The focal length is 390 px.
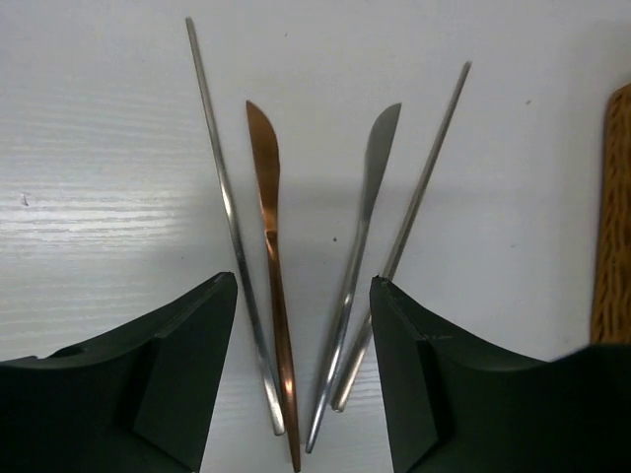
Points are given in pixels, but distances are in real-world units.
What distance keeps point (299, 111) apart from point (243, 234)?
0.249ft

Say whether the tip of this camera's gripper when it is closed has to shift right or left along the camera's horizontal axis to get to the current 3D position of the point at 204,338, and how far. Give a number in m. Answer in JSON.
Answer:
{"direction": "left", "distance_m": 0.026}

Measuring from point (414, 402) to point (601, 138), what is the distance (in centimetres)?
29.5

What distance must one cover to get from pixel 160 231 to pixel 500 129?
0.730ft

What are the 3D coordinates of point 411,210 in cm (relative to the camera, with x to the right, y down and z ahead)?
(6.0, -1.8, 24.0)

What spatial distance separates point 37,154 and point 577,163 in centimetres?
33.5

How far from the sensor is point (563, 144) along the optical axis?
0.272 m

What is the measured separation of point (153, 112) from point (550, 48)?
0.264m

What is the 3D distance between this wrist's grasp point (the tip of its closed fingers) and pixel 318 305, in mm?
81

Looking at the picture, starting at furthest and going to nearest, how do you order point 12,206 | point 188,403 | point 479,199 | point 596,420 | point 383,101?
point 479,199, point 383,101, point 12,206, point 188,403, point 596,420

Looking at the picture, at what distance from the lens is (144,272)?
200mm

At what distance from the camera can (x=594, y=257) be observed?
0.284m

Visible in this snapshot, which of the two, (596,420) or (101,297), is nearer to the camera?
(596,420)

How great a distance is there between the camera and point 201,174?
0.206 metres

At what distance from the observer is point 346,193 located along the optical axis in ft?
0.751

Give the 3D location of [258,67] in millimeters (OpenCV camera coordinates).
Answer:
(-31, -95, 212)

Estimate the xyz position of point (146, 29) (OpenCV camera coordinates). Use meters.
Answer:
(-0.086, -0.108, 0.196)

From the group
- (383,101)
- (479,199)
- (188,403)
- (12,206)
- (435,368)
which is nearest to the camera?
(435,368)

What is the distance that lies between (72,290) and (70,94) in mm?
97

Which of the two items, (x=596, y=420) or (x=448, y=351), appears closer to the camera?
(x=596, y=420)

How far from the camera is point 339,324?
230 mm

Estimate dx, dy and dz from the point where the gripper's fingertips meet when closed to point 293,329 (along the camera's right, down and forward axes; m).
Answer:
(-0.007, 0.035, 0.074)

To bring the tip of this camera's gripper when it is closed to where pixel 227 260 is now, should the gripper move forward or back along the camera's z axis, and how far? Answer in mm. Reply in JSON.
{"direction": "forward", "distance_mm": 62}

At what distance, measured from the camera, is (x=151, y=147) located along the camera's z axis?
0.199 m

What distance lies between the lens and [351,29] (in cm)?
22.5

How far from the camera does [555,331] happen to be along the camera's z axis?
10.90 inches
